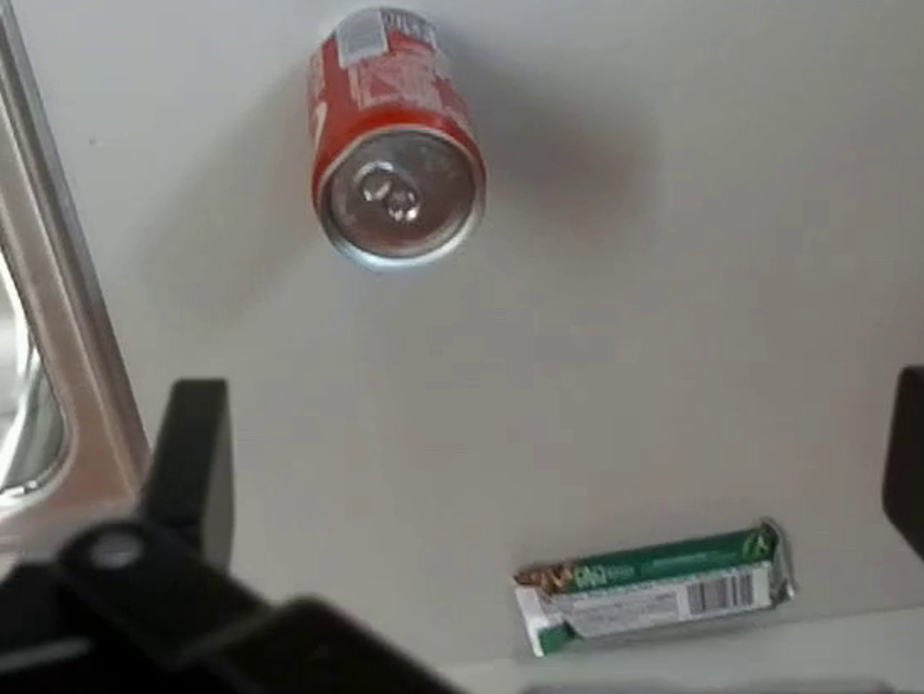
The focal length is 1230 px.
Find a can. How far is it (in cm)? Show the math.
Pixel: (396, 157)
Opposite edges: (313, 163), (465, 112)
Size in pixels = √((465 − 313)² + (163 − 112)²) = 160 px
Actual size ≈ 5.0 cm
Distance = focal length × actual size / size in pixels = 1230 × 5.0 / 160 = 38.4 cm
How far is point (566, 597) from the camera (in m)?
0.632
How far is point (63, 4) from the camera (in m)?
0.467
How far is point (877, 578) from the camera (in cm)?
64.9
